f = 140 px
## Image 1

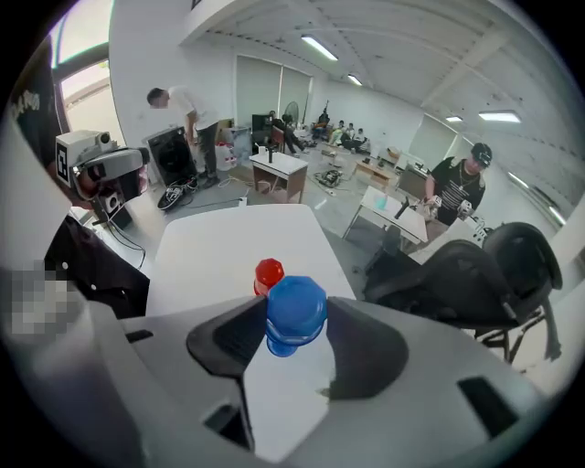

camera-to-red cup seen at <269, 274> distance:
0.21 metres
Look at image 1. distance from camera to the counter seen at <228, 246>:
0.41 metres
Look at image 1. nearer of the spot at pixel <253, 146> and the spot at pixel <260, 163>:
the spot at pixel <260, 163>
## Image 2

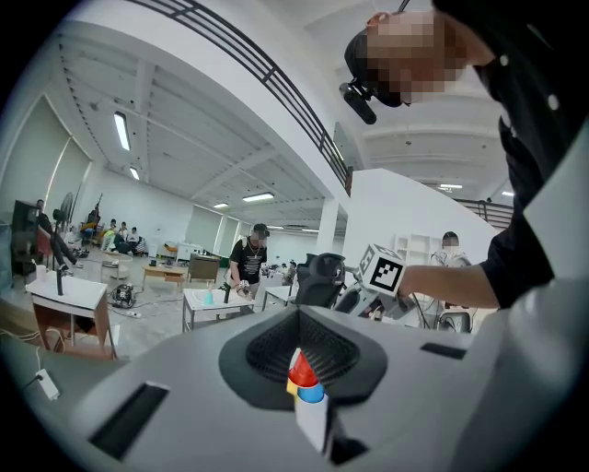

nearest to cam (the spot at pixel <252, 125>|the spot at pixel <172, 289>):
the spot at pixel <252, 125>
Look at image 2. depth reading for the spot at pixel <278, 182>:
2.97 metres
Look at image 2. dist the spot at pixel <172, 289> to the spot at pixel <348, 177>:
5.32 metres
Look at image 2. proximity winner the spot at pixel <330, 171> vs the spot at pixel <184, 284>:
the spot at pixel <330, 171>
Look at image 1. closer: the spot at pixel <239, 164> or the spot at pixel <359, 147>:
the spot at pixel <239, 164>
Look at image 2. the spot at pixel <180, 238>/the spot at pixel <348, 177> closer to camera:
the spot at pixel <348, 177>
